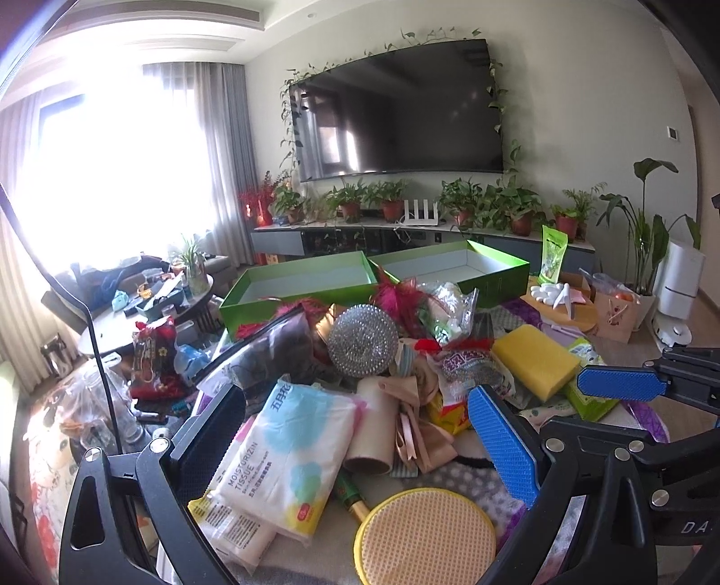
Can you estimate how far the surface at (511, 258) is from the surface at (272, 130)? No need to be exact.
That's roughly 2.6 m.
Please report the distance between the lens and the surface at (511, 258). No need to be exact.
0.5 m.
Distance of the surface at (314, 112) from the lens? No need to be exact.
Depth: 1.9 m.
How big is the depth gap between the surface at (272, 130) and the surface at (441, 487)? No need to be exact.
By about 2.0 m.
